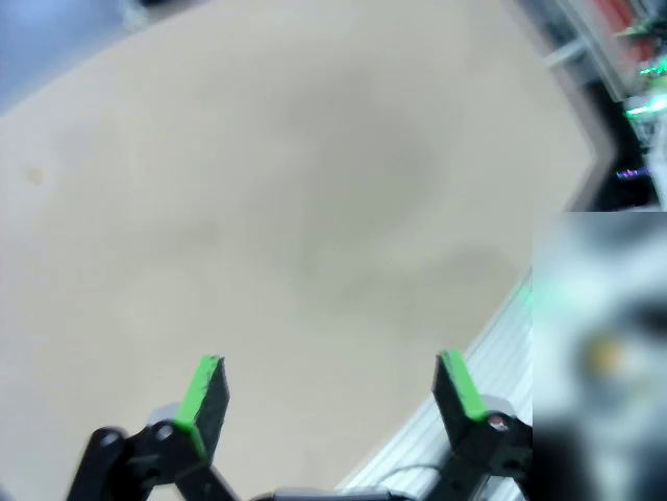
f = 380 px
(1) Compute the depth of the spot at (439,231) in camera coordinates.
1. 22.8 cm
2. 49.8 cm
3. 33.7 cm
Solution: 2
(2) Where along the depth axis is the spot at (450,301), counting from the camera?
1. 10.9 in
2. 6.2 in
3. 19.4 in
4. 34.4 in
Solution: 3
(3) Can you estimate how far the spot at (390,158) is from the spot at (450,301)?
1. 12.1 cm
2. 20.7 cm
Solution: 2
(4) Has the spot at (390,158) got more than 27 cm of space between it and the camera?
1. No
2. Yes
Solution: 2
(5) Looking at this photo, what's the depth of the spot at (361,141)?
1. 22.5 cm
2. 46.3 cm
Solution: 2
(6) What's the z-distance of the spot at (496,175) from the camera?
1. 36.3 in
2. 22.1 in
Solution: 2
